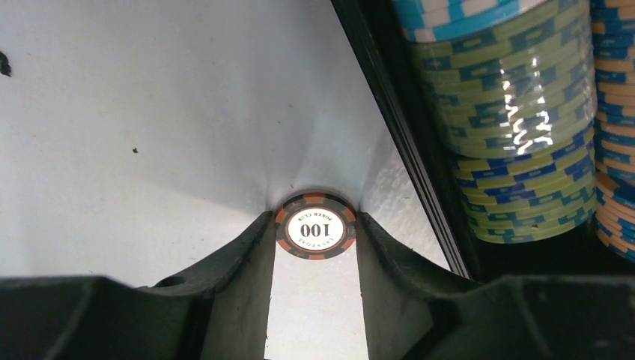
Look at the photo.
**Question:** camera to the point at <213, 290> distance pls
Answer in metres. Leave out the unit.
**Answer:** 0.06

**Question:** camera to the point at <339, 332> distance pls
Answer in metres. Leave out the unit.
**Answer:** 0.20

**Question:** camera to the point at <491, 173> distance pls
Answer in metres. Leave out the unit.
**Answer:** 0.09

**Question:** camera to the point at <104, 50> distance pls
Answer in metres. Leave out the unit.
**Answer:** 0.11

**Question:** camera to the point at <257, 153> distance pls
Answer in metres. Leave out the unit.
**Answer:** 0.13

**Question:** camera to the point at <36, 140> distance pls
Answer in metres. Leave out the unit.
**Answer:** 0.13

